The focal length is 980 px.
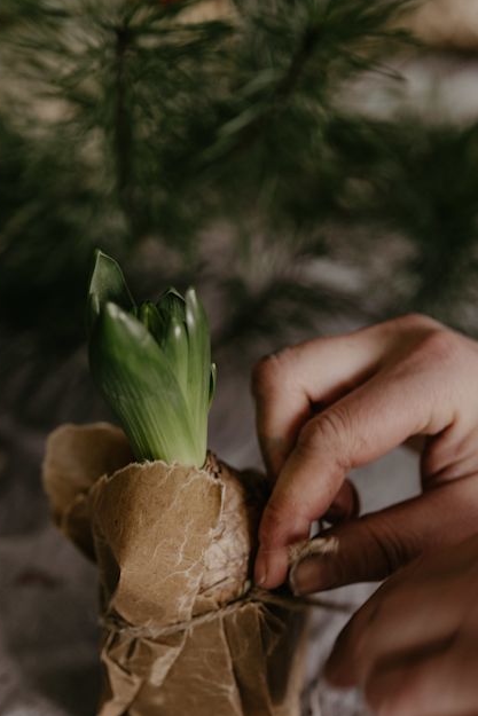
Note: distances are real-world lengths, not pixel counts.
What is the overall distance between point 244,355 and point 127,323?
322 mm

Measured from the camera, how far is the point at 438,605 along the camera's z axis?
11.7 inches

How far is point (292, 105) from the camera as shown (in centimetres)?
51

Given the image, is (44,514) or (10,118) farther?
(10,118)

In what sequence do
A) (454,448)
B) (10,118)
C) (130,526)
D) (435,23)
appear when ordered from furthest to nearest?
(435,23)
(10,118)
(454,448)
(130,526)

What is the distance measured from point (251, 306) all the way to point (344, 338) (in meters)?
0.24

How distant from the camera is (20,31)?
1.99 feet

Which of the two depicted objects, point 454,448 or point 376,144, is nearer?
point 454,448

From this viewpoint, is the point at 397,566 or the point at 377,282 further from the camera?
the point at 377,282

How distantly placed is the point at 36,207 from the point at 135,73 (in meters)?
0.14

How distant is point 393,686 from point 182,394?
0.11m

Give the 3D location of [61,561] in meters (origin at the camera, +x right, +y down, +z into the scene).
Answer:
(-0.08, 0.10, 0.46)

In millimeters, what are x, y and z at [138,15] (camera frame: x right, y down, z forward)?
(-54, -182, 533)

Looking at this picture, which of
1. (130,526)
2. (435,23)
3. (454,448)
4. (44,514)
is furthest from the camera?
(435,23)

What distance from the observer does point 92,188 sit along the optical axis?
0.57m

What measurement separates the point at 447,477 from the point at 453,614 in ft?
0.30

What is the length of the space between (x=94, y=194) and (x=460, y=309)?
0.24 m

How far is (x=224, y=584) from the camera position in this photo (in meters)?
0.33

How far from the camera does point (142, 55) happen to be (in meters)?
0.46

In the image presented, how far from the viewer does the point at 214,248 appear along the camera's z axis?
733mm

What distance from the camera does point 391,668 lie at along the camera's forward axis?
303 mm

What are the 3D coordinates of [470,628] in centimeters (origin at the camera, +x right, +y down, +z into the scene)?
(7, 8, 29)

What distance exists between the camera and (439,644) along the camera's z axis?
0.98 ft
